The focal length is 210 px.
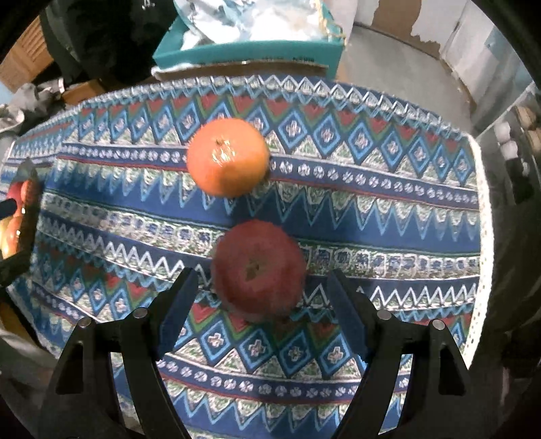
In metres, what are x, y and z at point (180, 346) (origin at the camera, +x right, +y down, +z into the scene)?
(-0.075, 0.119, 0.156)

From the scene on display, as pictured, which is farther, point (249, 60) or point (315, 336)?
point (249, 60)

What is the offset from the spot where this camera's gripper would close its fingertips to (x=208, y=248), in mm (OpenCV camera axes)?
(-48, -10, 51)

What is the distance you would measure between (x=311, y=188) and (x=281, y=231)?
2.83 inches

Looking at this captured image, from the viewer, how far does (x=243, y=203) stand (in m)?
0.19

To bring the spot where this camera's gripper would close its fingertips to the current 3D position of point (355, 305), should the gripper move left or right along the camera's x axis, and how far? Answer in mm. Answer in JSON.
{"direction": "right", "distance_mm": 40}

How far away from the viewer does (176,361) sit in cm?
15.0

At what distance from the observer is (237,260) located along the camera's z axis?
4.80 inches

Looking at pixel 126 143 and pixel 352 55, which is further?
pixel 352 55

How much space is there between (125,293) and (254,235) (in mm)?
156

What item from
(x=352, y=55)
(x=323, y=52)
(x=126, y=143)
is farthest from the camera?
(x=352, y=55)

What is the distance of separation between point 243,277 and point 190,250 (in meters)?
0.08

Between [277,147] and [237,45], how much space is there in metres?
0.24

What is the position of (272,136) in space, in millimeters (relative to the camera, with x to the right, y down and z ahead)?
(10, -80, 193)

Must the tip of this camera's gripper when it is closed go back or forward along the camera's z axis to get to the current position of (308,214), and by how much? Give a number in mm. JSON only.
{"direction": "forward", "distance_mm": 53}

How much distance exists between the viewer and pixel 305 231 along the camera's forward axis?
0.588 feet

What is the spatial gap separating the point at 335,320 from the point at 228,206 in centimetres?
14.1

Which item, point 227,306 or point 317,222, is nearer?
point 227,306

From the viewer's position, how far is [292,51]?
0.883 ft

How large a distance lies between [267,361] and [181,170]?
0.20 m

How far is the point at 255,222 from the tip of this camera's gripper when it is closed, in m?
0.04

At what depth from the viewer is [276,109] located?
18.9 cm

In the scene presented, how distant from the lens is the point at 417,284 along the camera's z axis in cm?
15.1

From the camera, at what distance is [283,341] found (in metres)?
0.16

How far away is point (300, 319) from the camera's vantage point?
162mm

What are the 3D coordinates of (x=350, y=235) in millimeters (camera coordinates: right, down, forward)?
(79, 15, 174)

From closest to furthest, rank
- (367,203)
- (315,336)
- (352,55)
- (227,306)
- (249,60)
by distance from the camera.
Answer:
(227,306)
(315,336)
(367,203)
(249,60)
(352,55)
